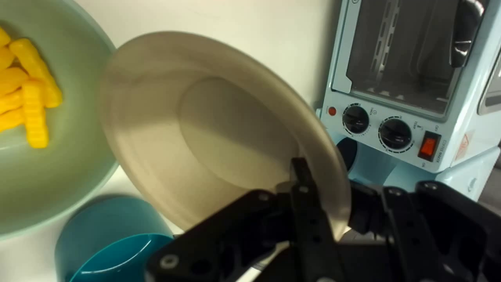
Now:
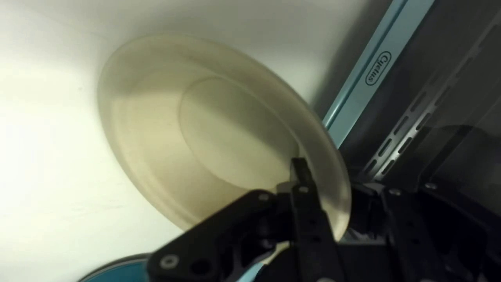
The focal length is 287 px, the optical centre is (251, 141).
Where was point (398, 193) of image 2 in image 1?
on the gripper
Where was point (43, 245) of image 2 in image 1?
hidden
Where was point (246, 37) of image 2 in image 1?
out of view
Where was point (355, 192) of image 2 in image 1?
on the gripper
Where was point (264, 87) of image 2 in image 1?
moved
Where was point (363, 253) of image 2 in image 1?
on the gripper
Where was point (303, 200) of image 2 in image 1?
on the gripper
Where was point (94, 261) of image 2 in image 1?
hidden
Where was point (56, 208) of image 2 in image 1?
hidden
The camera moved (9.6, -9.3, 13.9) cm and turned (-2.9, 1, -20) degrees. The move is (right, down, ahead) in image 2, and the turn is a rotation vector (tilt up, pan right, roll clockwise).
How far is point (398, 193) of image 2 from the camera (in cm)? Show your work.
Same point in image 1: it moves with the camera, so can't triangulate
Estimated depth ≈ 11.9 cm
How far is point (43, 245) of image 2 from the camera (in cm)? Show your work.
Same point in image 1: hidden, so can't triangulate
Estimated depth ≈ 23.5 cm
